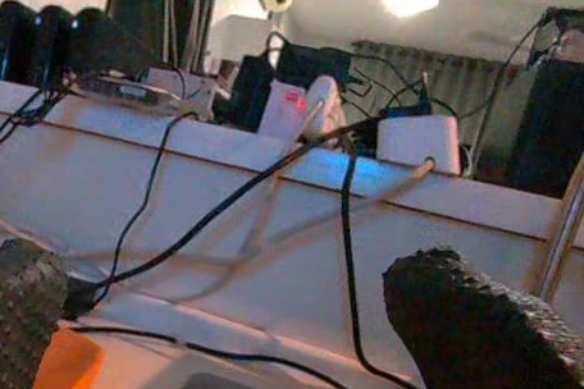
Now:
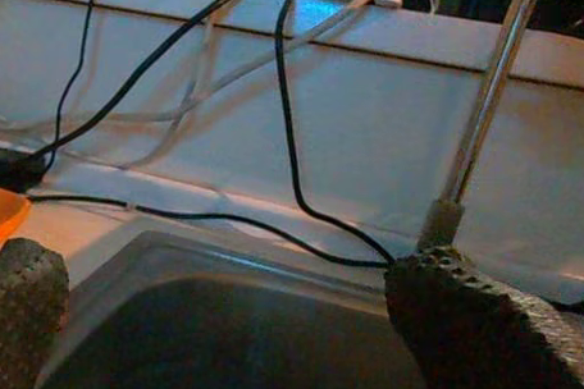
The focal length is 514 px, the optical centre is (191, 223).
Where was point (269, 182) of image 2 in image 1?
[320, 327]
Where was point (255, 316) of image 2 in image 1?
out of view
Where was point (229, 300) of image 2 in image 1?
out of view
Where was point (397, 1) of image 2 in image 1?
[455, 172]
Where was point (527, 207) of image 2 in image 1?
out of view
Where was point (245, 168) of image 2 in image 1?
[298, 312]
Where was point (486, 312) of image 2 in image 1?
on the gripper
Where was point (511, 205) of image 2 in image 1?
hidden
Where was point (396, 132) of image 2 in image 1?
hidden
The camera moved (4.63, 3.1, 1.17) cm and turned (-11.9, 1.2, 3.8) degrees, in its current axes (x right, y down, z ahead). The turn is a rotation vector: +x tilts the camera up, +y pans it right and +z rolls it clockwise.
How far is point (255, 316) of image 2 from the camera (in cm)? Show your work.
Same point in image 1: out of view, so can't triangulate
Depth: about 46.8 cm
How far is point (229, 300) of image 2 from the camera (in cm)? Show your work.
Same point in image 1: out of view, so can't triangulate
Depth: about 46.4 cm
